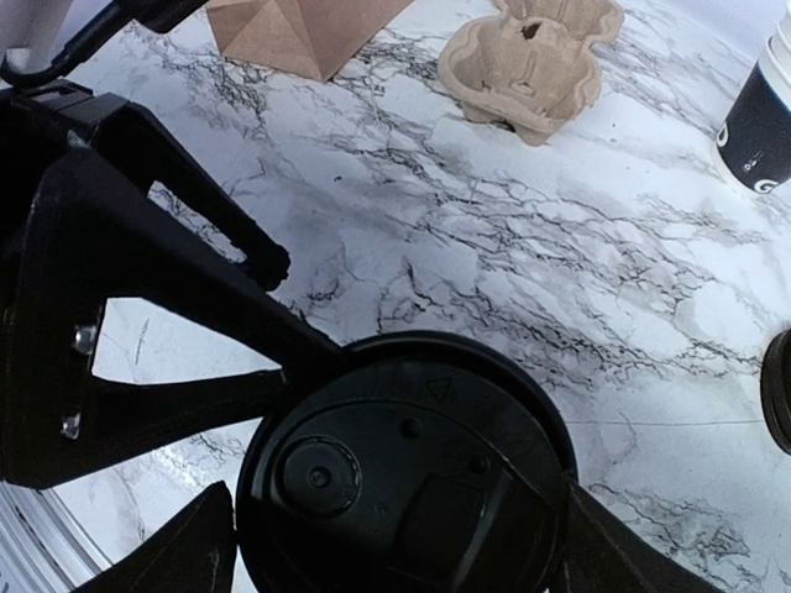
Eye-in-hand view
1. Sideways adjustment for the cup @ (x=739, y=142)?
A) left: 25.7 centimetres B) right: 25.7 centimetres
B
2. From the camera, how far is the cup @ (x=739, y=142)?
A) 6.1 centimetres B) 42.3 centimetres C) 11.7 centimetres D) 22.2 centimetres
D
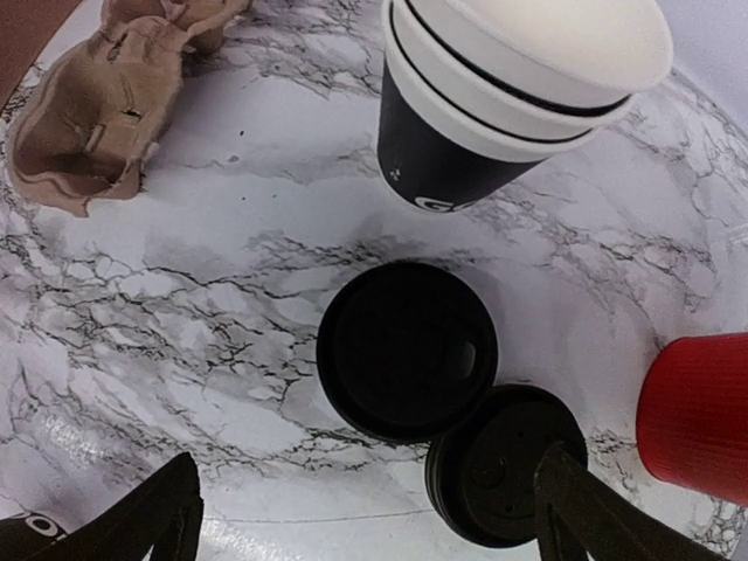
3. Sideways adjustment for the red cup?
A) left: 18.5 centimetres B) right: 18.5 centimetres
B
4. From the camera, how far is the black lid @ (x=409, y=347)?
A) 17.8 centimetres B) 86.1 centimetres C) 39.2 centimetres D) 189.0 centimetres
A
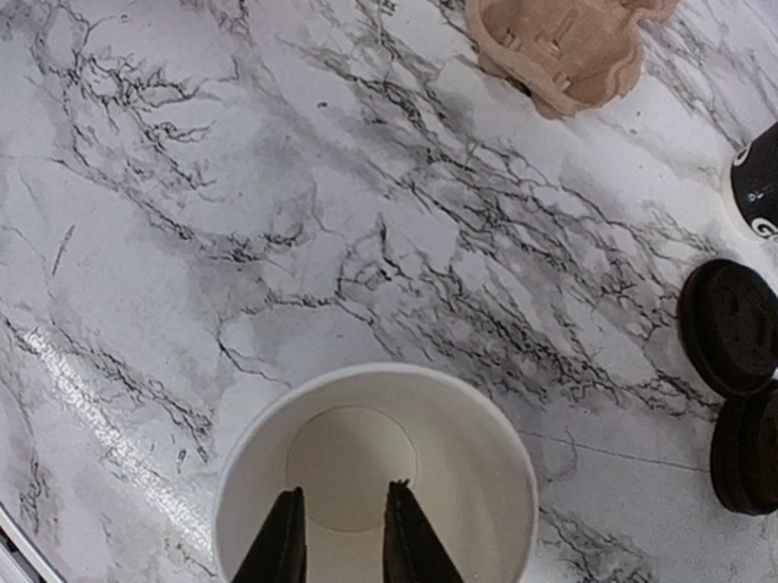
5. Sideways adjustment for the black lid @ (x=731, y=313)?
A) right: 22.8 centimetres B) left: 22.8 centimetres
A
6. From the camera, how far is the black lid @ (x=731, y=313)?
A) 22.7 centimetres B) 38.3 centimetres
A
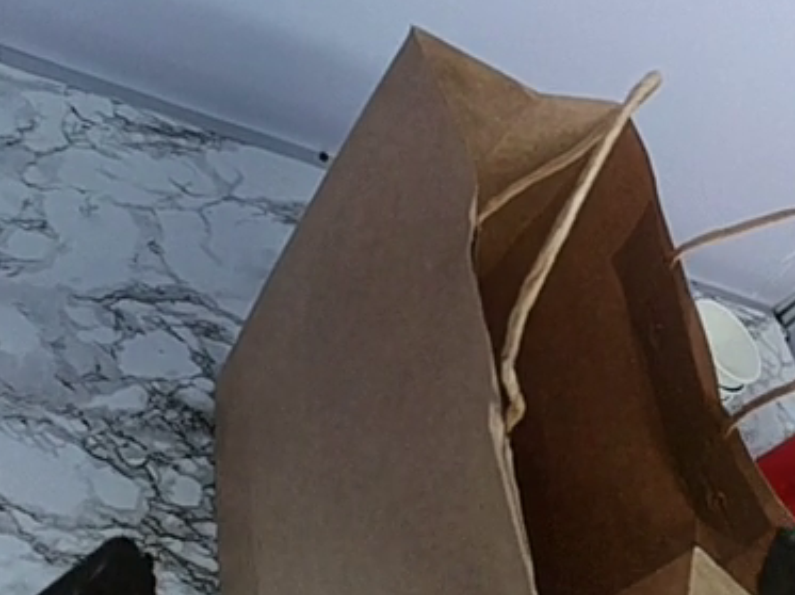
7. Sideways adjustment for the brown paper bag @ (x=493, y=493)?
Right: 1.1 centimetres.
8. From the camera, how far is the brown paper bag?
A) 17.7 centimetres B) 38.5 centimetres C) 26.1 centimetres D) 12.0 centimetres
A
